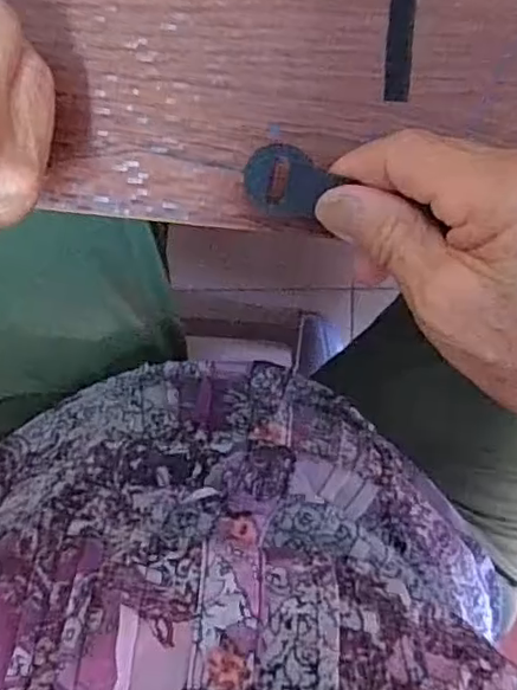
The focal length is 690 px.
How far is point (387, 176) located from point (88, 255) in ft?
0.691

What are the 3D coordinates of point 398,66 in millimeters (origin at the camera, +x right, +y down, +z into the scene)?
(54, -108, 263)

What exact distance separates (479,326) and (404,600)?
0.105 metres

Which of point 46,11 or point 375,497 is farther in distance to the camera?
point 375,497

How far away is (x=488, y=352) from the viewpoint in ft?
0.705

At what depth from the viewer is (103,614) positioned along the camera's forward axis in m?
0.221

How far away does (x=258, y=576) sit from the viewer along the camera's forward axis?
239 millimetres

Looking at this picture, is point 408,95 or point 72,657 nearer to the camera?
point 72,657

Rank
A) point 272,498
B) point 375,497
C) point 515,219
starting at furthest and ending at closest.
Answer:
point 375,497
point 272,498
point 515,219

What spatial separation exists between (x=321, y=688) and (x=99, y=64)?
230 mm

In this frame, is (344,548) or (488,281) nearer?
(488,281)

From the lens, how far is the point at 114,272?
393mm

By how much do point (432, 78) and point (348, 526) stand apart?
0.182 m

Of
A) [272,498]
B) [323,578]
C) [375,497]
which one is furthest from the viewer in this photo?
[375,497]

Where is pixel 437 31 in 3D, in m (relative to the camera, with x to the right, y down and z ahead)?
(0.069, -0.122, 0.262)

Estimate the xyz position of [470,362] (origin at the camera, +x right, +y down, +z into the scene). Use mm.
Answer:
(67, 5, 221)

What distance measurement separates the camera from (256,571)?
0.791ft

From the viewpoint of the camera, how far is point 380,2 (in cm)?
25.9

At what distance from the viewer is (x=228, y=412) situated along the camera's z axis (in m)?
0.344

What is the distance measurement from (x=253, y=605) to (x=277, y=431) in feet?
0.394

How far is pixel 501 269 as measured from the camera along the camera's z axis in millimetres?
205

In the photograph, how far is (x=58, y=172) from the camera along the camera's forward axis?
0.263m

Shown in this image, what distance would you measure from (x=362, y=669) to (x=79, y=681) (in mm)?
87
